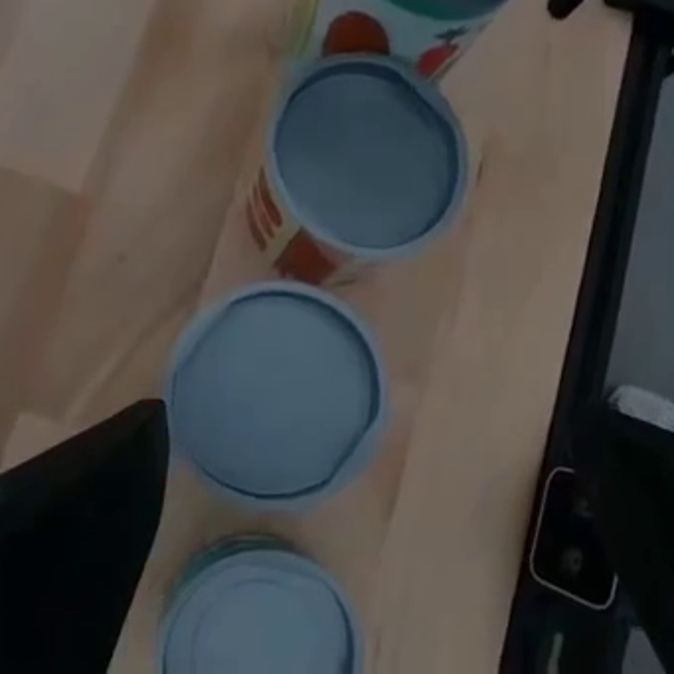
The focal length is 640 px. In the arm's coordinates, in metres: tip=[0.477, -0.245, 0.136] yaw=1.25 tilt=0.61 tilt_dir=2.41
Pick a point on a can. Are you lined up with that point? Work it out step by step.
Can: at (275, 392)
Spot straight below the gripper: (283, 444)
Error right in the picture ≈ -0.003 m
Error up in the picture ≈ 0.015 m
Picture right, in the arm's axes = (cos(yaw), sin(yaw)) = (cos(1.25), sin(1.25)) = (0.315, 0.949)
Picture up, in the arm's axes = (-sin(yaw), cos(yaw)) = (-0.949, 0.315)
Move = error right × picture right + error up × picture up = -0.003 × (0.315, 0.949) + 0.015 × (-0.949, 0.315) = (-0.015, 0.002) m
Goal = tip + move = (0.477, -0.245) + (-0.015, 0.002) = (0.462, -0.243) m
Distance to move = √((-0.015)² + 0.002²) = 0.015 m
Lined up (within 0.02 m)? 0.015 < 0.02, so yes
